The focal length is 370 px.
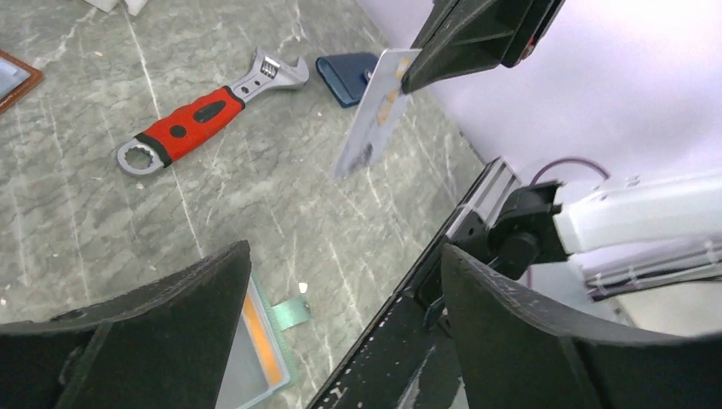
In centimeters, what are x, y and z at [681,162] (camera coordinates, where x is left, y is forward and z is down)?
(-47.3, 53.5, -6.5)

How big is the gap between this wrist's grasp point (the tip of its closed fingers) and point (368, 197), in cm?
29.3

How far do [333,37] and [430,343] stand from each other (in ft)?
1.44

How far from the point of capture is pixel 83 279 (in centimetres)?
24.7

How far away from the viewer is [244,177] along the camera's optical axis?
35.3cm

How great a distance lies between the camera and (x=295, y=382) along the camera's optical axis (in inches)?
11.67

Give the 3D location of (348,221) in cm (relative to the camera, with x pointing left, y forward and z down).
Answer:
(1.3, 40.6, 1.7)

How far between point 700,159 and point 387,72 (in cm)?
57.3

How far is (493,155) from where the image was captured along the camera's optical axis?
0.68 m

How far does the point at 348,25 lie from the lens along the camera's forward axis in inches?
22.65

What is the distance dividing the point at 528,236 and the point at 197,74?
1.217 ft

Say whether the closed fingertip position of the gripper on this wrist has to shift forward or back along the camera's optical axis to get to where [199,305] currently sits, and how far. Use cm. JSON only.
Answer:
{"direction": "back", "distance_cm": 4.7}

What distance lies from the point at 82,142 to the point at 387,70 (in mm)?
246

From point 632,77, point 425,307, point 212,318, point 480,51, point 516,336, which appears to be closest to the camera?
point 516,336

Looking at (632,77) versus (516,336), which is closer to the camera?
(516,336)

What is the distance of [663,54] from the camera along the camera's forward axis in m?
0.48

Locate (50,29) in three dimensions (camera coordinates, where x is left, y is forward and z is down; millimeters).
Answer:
(258, 304, -148)

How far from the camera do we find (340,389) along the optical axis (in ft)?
1.05

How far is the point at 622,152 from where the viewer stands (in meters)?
0.57

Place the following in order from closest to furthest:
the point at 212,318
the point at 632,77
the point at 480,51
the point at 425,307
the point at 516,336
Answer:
the point at 516,336
the point at 212,318
the point at 480,51
the point at 425,307
the point at 632,77

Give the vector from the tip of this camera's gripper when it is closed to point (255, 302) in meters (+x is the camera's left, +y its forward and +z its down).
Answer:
(0.077, 0.142, 0.059)

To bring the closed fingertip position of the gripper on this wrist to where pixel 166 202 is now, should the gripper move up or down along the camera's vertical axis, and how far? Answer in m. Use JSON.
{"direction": "up", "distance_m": 0.021}

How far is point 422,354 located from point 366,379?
78 millimetres

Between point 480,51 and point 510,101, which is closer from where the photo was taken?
point 480,51

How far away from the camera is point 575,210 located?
339 mm

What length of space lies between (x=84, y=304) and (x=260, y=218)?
147mm

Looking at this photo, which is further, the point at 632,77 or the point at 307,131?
the point at 632,77
